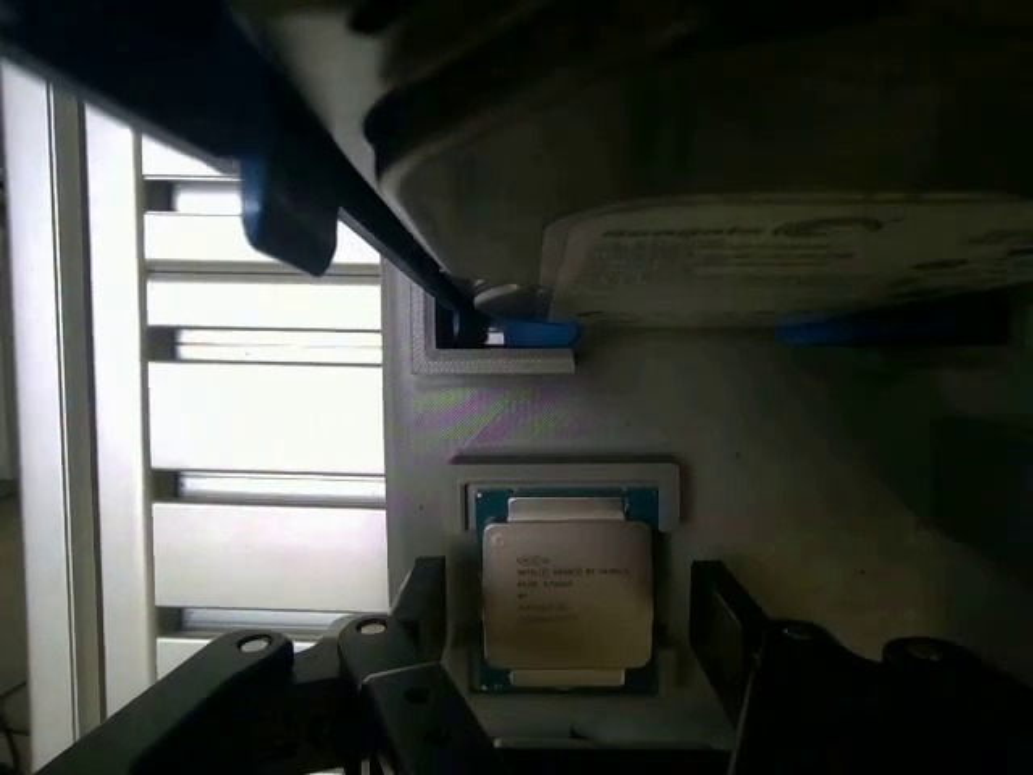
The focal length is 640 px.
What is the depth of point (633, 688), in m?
0.160
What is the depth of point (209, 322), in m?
0.174
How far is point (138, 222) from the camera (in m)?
0.171
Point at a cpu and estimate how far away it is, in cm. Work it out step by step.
Location: (568, 596)
Edge pixels: (567, 488), (567, 690)
Apparent size = 690 - 488 = 202 px
Physical size: about 5.1 cm
Depth = focal length * physical size / apparent size = 640 * 5.1 / 202 = 16.2 cm
